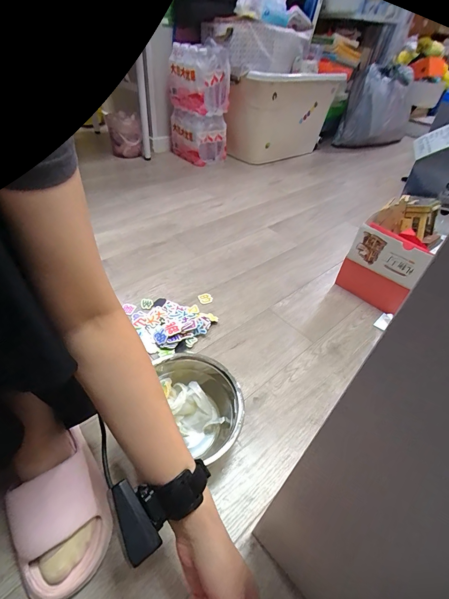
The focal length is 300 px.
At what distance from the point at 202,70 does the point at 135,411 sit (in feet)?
4.78

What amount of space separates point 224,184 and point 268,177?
0.23 m

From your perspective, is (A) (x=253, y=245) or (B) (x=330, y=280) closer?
(B) (x=330, y=280)

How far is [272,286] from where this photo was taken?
2.775 feet

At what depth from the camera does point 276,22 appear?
1346 millimetres

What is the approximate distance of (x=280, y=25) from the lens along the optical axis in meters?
1.37

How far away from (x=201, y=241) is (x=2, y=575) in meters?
0.85

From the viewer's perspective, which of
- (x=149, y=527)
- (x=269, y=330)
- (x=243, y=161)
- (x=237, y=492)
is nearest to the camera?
(x=149, y=527)

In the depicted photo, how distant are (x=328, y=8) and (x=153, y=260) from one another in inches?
61.43

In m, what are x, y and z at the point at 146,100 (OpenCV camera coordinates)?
(-0.371, -0.946, 1.419)

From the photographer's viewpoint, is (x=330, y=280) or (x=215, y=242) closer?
(x=330, y=280)

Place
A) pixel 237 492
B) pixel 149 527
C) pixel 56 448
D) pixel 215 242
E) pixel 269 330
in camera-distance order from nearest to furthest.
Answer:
pixel 149 527 < pixel 56 448 < pixel 237 492 < pixel 269 330 < pixel 215 242

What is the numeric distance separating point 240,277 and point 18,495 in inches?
26.45

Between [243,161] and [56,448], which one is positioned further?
[243,161]

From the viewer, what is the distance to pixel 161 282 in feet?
2.69

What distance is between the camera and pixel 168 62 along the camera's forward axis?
1368 millimetres

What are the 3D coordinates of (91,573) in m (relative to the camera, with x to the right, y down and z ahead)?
(-0.168, 0.345, 0.376)

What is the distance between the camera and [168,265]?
0.88m

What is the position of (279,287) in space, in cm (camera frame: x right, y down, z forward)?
(15.5, -3.5, 83.8)

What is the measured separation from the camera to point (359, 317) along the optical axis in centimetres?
77.8

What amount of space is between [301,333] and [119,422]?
1.711 feet

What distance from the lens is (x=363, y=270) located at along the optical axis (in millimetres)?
787

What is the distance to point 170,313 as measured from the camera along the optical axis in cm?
71.1
